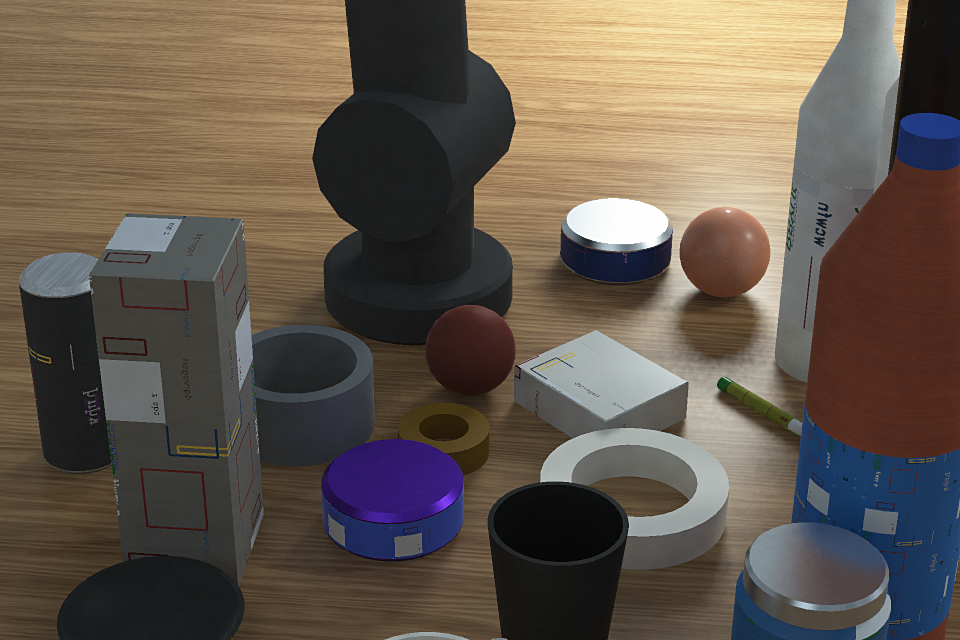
The segment joining the box at x=180, y=388 and the can at x=392, y=500 has a length of 15 cm.
In camera coordinates, the bottle at x=893, y=379 has a depth of 85 cm.
Measured from the camera, the spot at pixel x=879, y=174 is 107 cm away.
As the crow flies, the bottle at x=893, y=379 to the spot at pixel x=435, y=211 is 44 cm.
